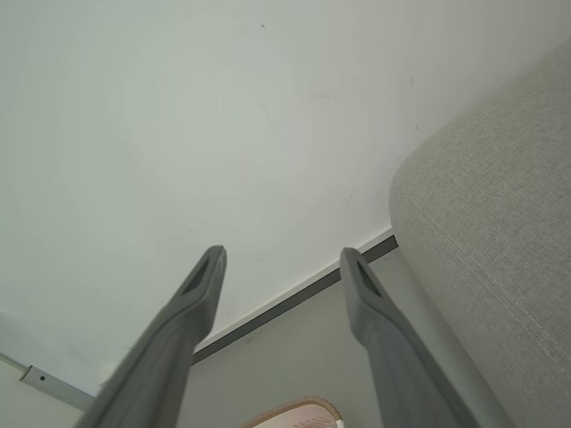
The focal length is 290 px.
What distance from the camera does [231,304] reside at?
83.5 centimetres

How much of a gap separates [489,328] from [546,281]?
0.060 m

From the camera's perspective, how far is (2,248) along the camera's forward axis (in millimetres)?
715

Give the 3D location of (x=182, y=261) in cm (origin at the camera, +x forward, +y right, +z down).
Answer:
(75.8, -27.4, 12.5)

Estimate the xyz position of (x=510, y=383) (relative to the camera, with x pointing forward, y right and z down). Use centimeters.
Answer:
(20.4, 17.2, 12.9)

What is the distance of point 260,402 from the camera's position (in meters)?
0.672

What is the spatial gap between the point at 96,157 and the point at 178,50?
28.8 cm

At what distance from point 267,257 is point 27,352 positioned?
893mm

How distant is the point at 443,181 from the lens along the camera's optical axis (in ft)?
1.065

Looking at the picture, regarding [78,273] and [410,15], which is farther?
[78,273]

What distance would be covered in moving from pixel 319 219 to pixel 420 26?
1.414ft

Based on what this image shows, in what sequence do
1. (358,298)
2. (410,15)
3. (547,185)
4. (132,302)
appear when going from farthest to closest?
(132,302)
(410,15)
(547,185)
(358,298)

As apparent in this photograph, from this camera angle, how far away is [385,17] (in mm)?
538

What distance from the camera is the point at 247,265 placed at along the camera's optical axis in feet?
2.542

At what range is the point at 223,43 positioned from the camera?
547 mm

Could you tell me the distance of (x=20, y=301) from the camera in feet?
2.609

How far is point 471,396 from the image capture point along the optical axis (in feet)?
1.393

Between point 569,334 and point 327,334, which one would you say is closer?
point 569,334

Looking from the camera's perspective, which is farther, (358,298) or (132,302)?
(132,302)

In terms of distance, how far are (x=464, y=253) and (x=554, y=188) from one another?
8.4 centimetres

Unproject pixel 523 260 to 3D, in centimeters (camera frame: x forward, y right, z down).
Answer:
(21.0, 17.8, 3.4)

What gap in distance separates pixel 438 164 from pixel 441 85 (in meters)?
0.341

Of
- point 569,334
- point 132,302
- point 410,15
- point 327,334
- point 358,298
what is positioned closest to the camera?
point 358,298
